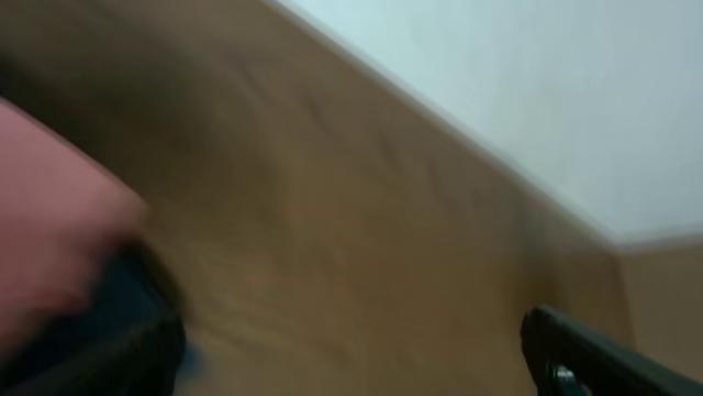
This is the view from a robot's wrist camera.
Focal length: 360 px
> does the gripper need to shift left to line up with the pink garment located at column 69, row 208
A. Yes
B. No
A. Yes
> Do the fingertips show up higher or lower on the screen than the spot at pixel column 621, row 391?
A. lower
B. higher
B. higher
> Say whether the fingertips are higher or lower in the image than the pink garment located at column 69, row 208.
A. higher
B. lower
B. lower
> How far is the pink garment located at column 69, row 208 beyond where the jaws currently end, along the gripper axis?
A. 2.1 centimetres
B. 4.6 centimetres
B. 4.6 centimetres
